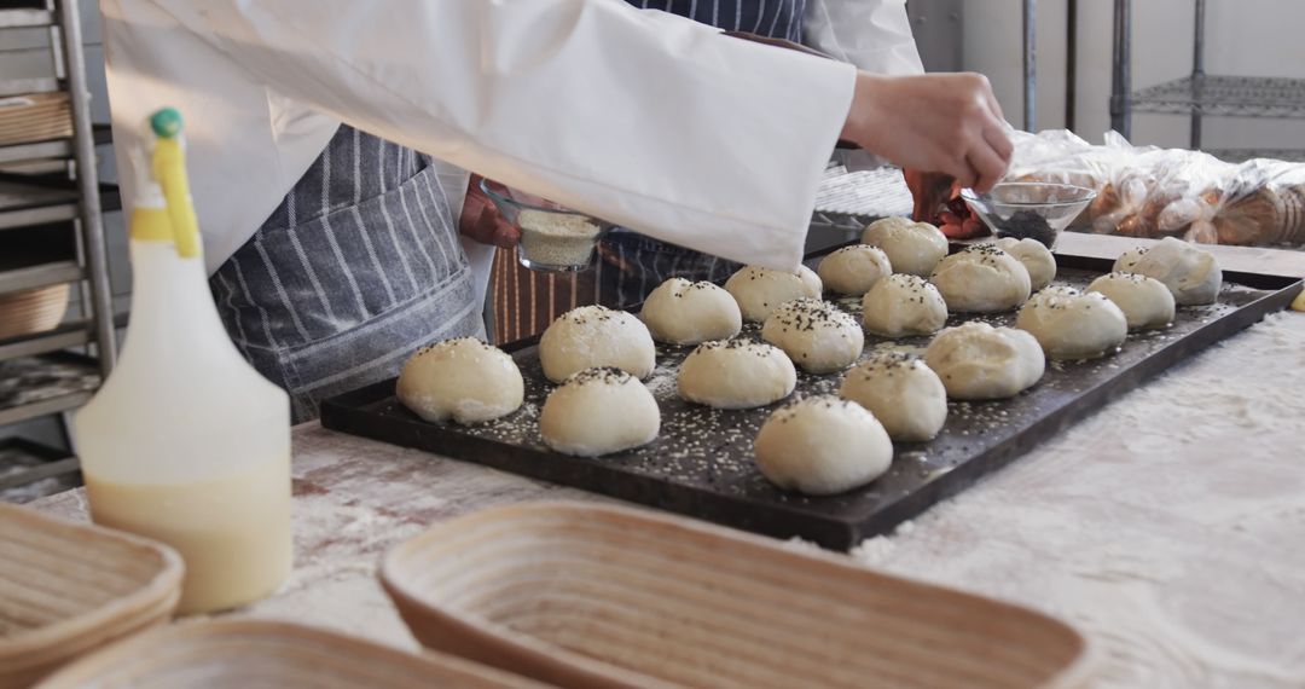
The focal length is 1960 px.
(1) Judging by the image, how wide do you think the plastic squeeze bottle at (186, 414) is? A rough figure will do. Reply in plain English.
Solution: To grasp the plastic squeeze bottle at (186, 414), the gripper must open about 0.11 m.
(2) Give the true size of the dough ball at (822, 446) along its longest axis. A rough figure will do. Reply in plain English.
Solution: Measured along its longest side, the dough ball at (822, 446) is about 0.08 m.
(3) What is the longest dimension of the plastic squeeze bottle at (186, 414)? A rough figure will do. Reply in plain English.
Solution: Physically, the plastic squeeze bottle at (186, 414) is about 0.26 m in length.
